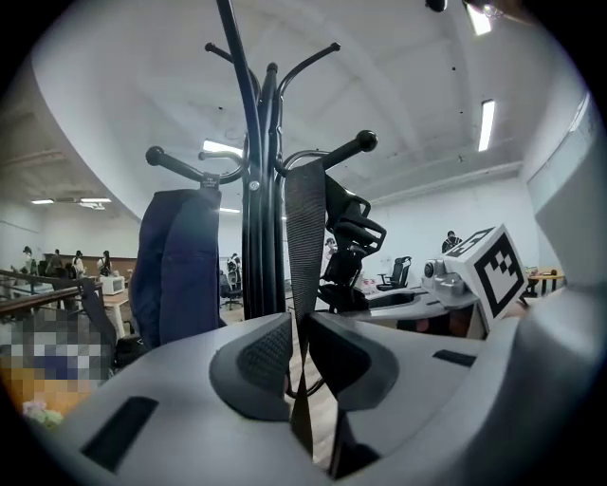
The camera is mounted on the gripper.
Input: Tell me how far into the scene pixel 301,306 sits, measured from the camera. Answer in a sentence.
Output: The distance from the camera to pixel 301,306 comes out to 0.3 feet.
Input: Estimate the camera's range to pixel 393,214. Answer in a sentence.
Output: Relative to the camera, pixel 393,214 sits at a depth of 12.0 feet.
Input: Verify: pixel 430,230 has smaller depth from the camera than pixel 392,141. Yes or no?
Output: no
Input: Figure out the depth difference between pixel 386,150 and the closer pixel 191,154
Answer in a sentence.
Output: The front-to-back separation from pixel 191,154 back to pixel 386,150 is 1.9 feet.
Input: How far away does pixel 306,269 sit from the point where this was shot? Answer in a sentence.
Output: The depth of pixel 306,269 is 0.4 feet.
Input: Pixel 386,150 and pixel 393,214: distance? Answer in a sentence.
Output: The direct distance between pixel 386,150 and pixel 393,214 works out to 5.7 feet.
